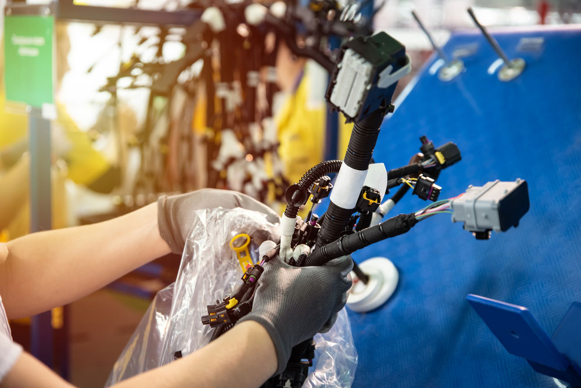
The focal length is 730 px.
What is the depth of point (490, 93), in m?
1.239
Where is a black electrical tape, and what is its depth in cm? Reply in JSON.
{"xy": [362, 239], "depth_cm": 81.6}
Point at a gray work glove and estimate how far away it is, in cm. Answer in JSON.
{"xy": [197, 200], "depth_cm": 100.8}
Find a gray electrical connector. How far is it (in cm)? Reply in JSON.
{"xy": [491, 207], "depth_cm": 75.8}
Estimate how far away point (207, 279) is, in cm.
96.4
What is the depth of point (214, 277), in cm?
96.5
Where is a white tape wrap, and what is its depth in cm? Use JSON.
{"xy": [286, 237], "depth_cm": 87.7}
